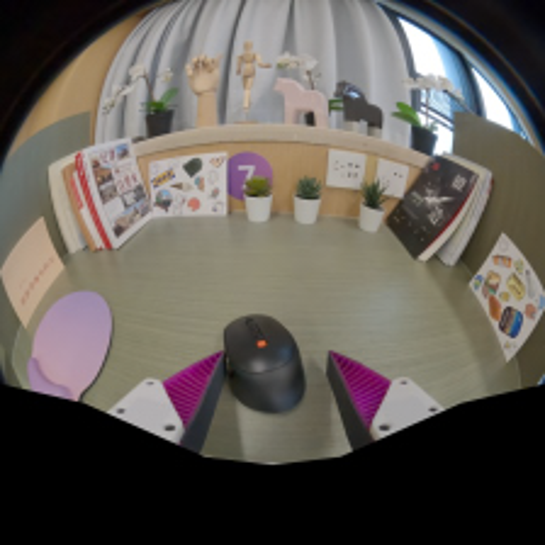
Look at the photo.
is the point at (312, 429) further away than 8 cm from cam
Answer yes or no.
yes
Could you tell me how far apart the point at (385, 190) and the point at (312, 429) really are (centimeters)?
around 50.3 cm
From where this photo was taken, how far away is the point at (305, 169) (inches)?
around 17.0 in
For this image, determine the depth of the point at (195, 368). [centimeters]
around 12.5 cm
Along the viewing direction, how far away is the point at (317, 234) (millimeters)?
around 417 mm
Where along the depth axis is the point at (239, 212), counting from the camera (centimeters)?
around 49.7 cm
